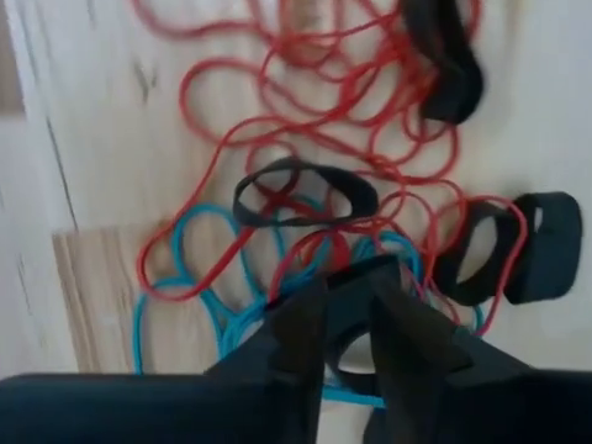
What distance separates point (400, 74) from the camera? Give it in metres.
0.163 m
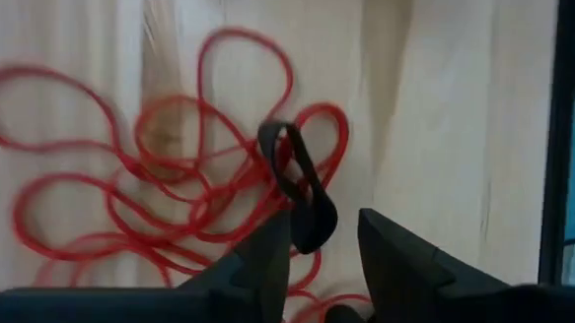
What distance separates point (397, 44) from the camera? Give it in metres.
0.157 m
